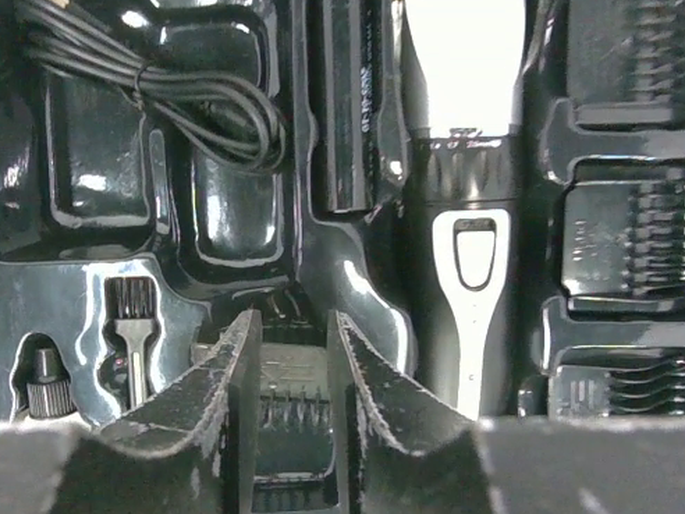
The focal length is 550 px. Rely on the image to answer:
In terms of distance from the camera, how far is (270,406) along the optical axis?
0.184 metres

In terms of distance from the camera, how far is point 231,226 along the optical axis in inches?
7.84

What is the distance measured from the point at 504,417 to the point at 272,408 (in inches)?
3.17

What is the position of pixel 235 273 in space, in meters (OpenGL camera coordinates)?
(-0.039, -0.006, -0.197)

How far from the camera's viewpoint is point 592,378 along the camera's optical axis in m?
0.187

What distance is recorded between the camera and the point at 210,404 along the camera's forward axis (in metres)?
0.083

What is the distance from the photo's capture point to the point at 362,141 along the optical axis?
16.9cm

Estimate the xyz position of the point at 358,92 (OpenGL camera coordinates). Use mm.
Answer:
(5, 50, -166)

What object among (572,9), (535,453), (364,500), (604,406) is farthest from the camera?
(604,406)

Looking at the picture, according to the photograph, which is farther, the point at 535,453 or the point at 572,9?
the point at 572,9

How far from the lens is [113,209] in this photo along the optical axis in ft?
0.663

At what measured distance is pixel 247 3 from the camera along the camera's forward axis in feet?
0.615

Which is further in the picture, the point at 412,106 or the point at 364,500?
the point at 412,106

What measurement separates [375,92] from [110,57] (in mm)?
89

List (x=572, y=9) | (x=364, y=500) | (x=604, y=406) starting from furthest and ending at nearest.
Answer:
(x=604, y=406) → (x=572, y=9) → (x=364, y=500)

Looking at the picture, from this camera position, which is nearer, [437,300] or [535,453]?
[535,453]

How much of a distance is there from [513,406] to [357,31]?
0.442ft

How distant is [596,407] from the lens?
190mm

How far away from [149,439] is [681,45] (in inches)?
7.17

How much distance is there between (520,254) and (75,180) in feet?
0.534

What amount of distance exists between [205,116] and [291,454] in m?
0.120

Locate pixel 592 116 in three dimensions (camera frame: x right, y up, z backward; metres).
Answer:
(0.076, 0.043, -0.171)

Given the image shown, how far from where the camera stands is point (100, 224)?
0.658ft
